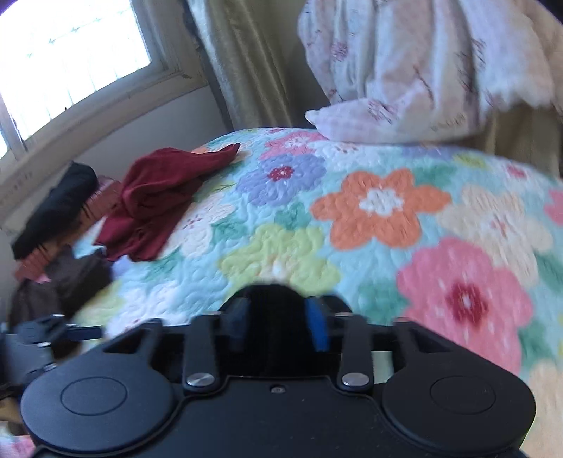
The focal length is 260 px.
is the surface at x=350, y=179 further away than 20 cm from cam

Yes

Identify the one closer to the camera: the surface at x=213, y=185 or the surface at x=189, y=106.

The surface at x=213, y=185

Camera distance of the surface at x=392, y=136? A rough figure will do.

Roughly 42 cm

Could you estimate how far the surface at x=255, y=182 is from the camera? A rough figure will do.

Roughly 45 cm

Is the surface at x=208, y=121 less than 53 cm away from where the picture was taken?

No

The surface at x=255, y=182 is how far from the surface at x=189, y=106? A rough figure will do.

Roughly 77 cm

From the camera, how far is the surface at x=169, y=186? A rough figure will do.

Roughly 44 cm

